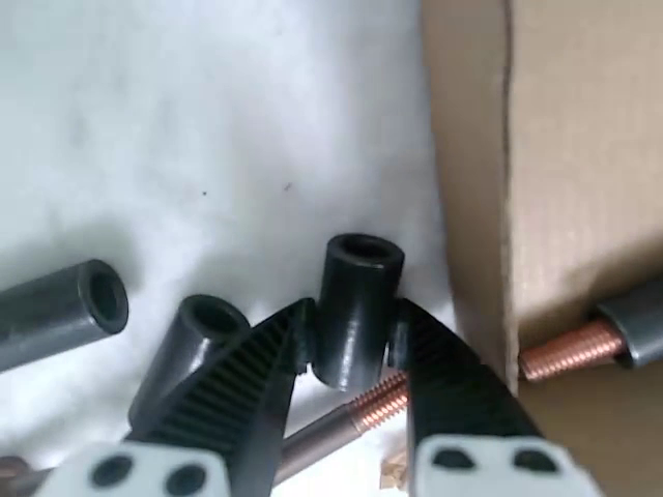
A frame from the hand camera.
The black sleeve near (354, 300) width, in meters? ~0.021 meters
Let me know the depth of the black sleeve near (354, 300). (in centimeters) ~11.7 centimeters
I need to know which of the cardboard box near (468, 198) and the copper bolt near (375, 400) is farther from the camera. the copper bolt
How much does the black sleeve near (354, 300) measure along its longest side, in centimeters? ~4.2 centimeters
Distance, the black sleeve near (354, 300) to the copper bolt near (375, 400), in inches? ~1.5 inches
